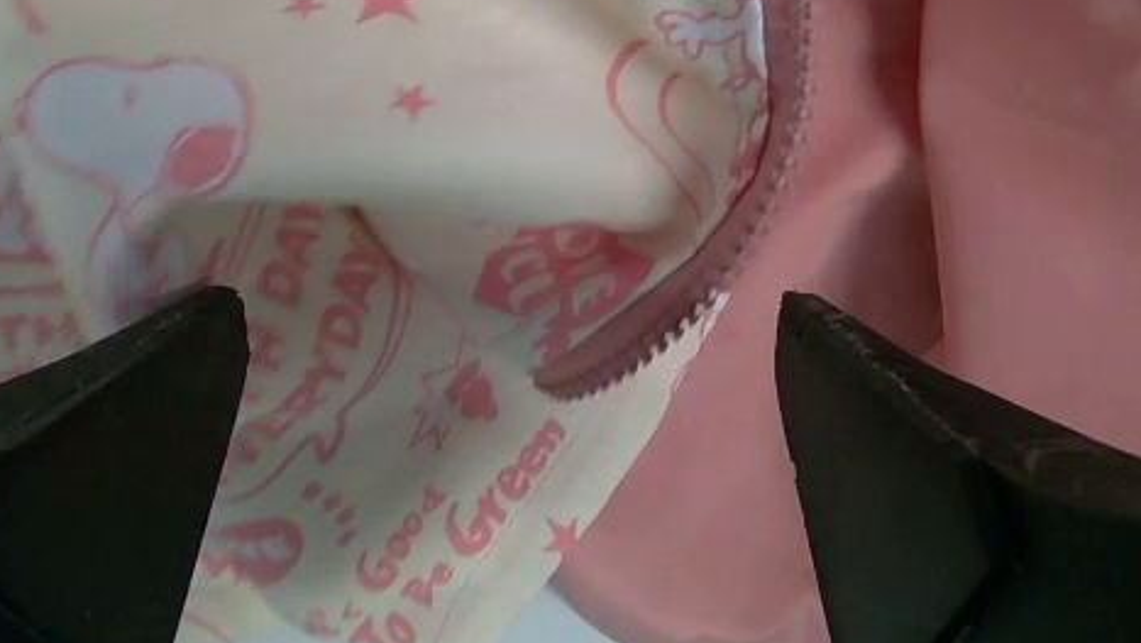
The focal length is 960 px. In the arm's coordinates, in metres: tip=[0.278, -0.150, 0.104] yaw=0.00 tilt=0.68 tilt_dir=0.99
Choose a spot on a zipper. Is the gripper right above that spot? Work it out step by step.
Zipper: at (702, 279)
Going straight down, the gripper lands at: (454, 256)
Offset right in the picture ≈ 0.036 m
Offset up in the picture ≈ -0.001 m
Picture right, in the arm's axes = (cos(yaw), sin(yaw)) = (cos(0.00), sin(0.00)) = (1.000, 0.000)
Picture up, in the arm's axes = (-sin(yaw), cos(yaw)) = (0.000, 1.000)
Move = offset right × picture right + offset up × picture up = 0.036 × (1.000, 0.000) + (-0.001) × (0.000, 1.000) = (0.036, -0.001) m
New position = tip + move = (0.278, -0.150) + (0.036, -0.001) = (0.314, -0.151) m
Length of the move = √(0.036² + (-0.001)²) = 0.036 m
Lined up (within 0.02 m)? 0.036 ≥ 0.02, so no
